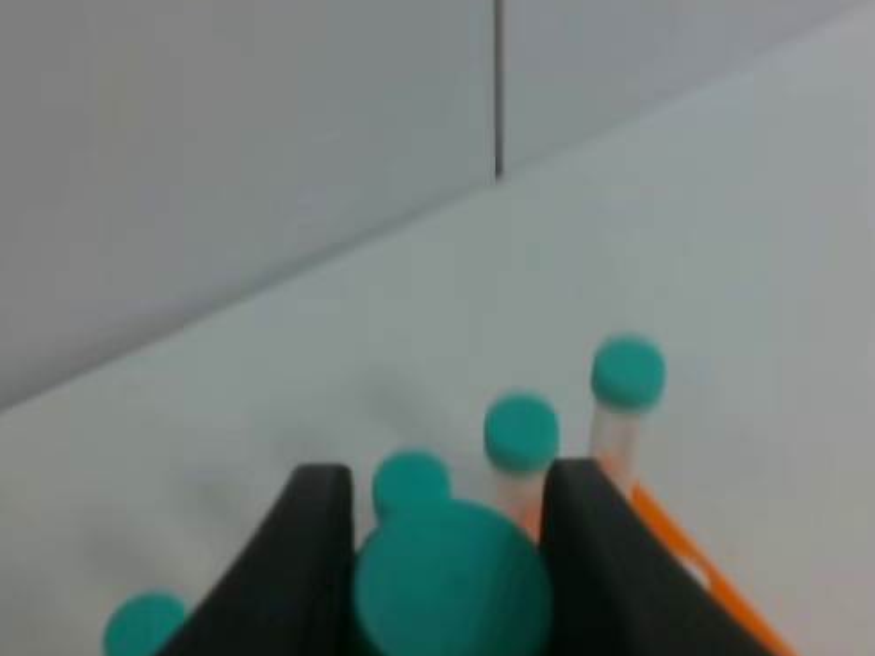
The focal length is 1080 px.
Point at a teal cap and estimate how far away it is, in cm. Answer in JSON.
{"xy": [521, 426], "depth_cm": 28.7}
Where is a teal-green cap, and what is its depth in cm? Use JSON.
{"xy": [449, 582], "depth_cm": 10.6}
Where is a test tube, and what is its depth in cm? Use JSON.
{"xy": [628, 378], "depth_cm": 30.1}
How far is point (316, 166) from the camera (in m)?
0.472
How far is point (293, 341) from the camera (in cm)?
47.4
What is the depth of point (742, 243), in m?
0.512
